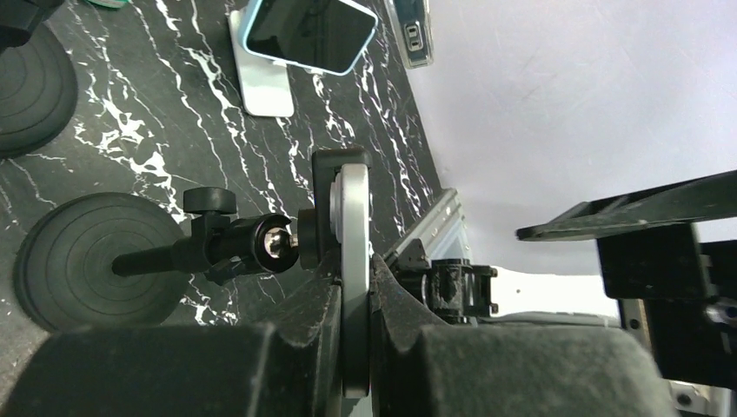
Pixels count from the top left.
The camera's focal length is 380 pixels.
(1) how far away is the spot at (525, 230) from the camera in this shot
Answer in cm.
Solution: Roughly 19.2 centimetres from the viewpoint.
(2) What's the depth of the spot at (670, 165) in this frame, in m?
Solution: About 0.562 metres.
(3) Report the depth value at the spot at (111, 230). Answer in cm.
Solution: Its depth is about 27.3 centimetres.
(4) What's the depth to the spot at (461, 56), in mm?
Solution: Roughly 647 millimetres from the viewpoint.
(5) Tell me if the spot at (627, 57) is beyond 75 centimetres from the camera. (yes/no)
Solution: No.
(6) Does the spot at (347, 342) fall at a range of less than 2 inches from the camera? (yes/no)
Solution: No.
